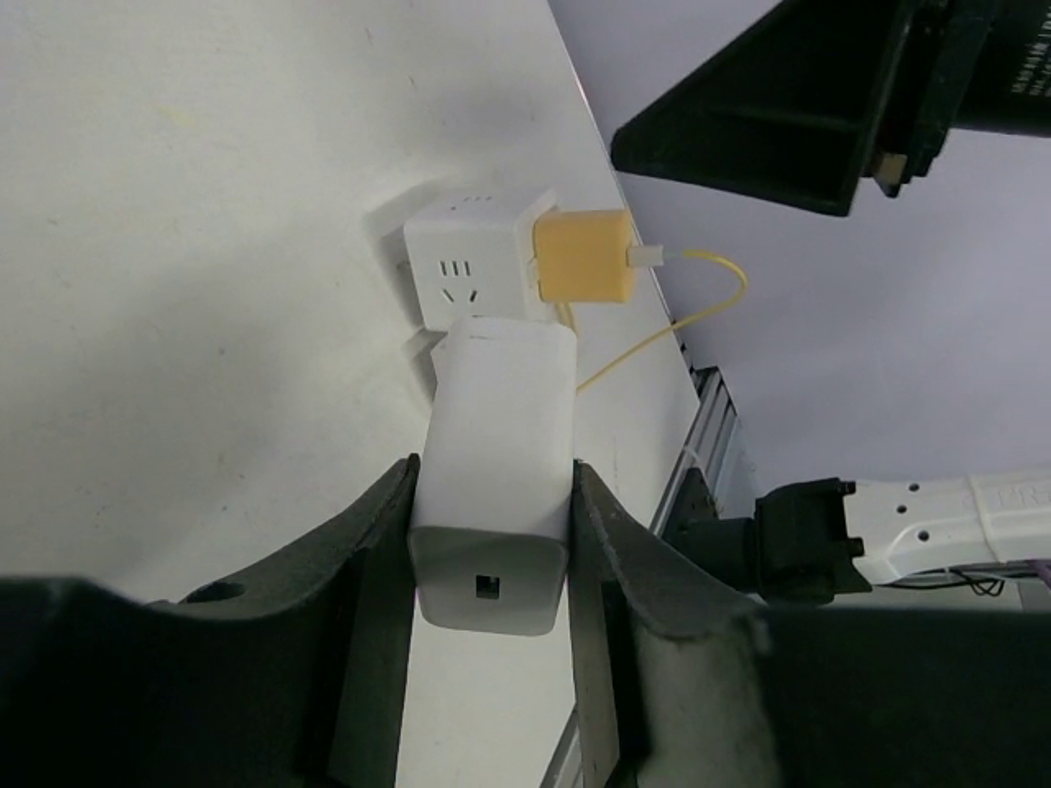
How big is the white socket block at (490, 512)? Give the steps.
True span ~ 7.1 cm
Edges: (481, 631), (506, 320)
Apparent span = sqrt((506 - 481)**2 + (631 - 320)**2) = 312 px
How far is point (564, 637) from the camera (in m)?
0.398
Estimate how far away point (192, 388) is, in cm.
23.5
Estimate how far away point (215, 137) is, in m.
0.265
